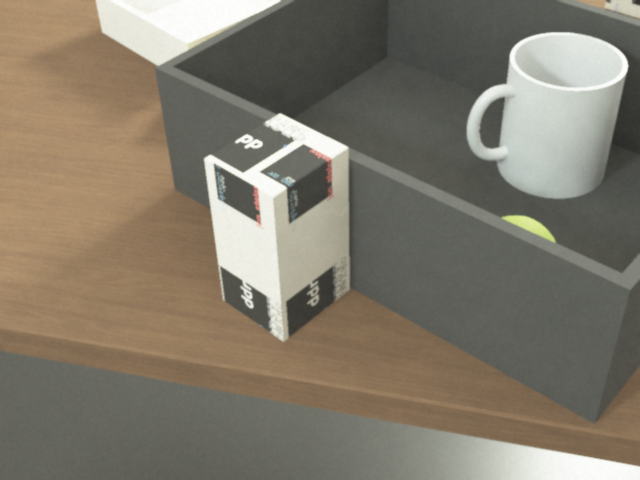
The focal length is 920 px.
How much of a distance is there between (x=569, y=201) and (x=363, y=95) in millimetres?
240

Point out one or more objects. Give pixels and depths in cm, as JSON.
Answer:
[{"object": "mug", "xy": [553, 119], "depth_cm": 71.8}]

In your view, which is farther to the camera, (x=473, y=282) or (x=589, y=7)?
(x=589, y=7)

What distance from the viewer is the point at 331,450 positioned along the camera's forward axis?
1.359 metres

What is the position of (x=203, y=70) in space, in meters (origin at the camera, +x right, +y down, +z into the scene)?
(-0.095, -0.138, 0.746)

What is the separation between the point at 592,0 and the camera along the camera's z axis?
104.3cm

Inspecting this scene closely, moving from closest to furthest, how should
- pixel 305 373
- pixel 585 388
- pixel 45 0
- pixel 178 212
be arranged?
pixel 585 388 < pixel 305 373 < pixel 178 212 < pixel 45 0

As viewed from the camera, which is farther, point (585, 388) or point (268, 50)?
point (268, 50)

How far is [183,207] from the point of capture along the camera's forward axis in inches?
30.53

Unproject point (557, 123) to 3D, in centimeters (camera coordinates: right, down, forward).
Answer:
(18.7, -9.2, 71.9)

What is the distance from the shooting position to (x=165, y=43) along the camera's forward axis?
924 millimetres

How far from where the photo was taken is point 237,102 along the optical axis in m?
0.675

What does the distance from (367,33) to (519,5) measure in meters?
0.160

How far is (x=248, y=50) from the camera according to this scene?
2.556ft

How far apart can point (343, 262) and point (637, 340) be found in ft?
0.685

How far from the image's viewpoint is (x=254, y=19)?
77.3cm

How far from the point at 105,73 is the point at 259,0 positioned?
21.5cm

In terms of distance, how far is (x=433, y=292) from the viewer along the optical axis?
0.632 metres
